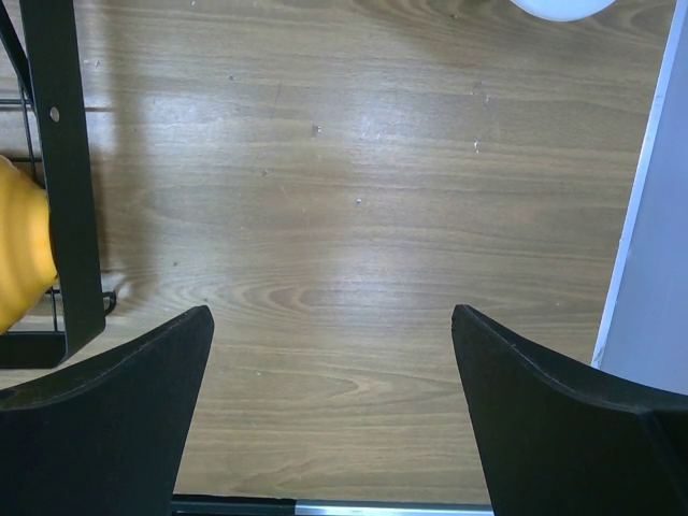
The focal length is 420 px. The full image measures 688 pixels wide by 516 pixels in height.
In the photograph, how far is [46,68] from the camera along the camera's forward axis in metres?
0.232

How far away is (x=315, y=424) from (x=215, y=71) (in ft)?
0.937

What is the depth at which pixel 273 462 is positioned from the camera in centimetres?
36.6

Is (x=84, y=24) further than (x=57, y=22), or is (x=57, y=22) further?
(x=84, y=24)

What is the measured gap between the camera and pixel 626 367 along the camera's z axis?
1.159 feet

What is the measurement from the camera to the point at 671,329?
1.045 feet

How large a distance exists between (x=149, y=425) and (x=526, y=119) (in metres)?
0.306

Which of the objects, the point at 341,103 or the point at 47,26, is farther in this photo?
the point at 341,103

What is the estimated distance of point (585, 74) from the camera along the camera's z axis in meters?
0.300

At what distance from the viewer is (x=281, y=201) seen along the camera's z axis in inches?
12.30

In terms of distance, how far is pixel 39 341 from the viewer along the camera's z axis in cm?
29.6

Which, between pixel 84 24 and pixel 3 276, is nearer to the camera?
pixel 3 276

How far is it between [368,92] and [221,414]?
0.280 metres

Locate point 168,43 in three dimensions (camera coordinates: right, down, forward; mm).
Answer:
(-122, -147, 284)

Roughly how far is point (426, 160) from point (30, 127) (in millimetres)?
280

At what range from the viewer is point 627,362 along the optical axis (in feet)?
1.154

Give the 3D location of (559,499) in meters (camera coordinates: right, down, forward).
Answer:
(0.039, 0.044, 0.077)

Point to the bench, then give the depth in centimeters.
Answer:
(355, 215), 31.7 centimeters
